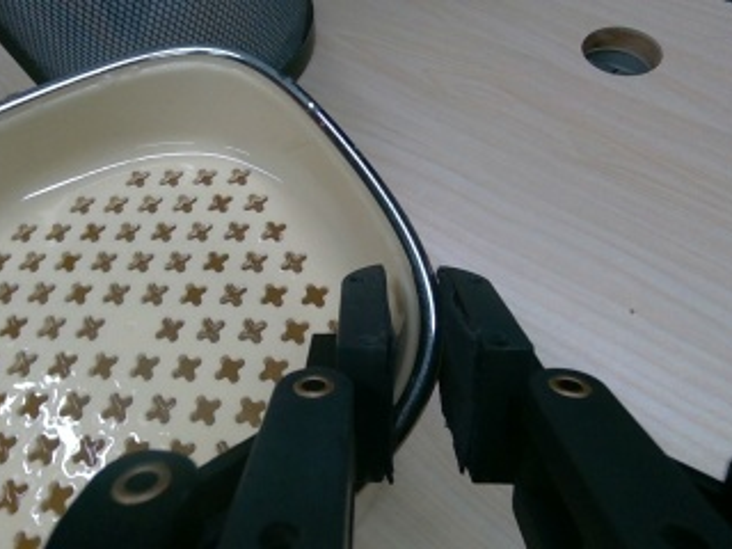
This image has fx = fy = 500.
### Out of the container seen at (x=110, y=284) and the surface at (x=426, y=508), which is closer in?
the container seen at (x=110, y=284)

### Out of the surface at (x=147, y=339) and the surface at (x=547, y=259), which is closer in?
the surface at (x=147, y=339)

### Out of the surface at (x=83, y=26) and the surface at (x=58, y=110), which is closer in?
the surface at (x=58, y=110)

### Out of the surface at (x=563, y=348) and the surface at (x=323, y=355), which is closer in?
the surface at (x=323, y=355)

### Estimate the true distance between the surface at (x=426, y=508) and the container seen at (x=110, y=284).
5.8 in

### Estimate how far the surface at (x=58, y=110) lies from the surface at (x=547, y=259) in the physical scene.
8.6 in

